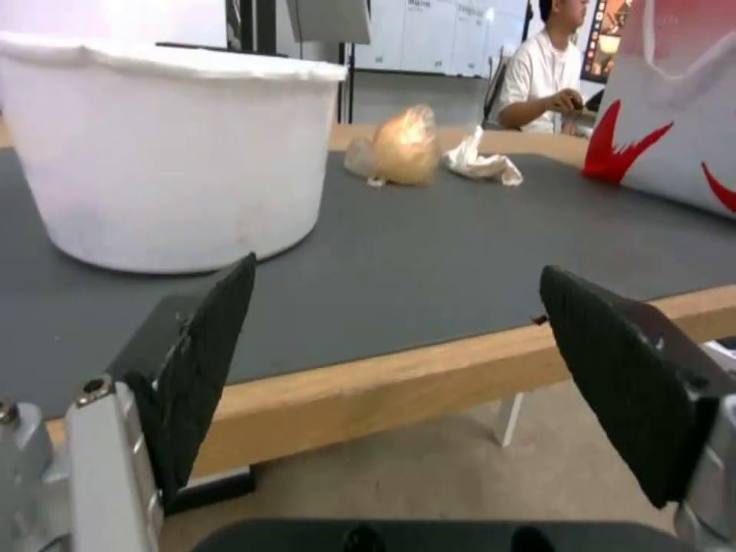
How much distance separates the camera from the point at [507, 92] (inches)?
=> 82.6 in.
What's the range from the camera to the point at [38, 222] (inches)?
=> 10.5 in.
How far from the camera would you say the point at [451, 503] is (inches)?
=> 42.9 in.
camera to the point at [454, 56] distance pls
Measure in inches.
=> 118.1 in.
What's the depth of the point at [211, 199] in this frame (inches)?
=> 8.2 in.
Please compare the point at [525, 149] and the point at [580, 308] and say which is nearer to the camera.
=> The point at [580, 308].
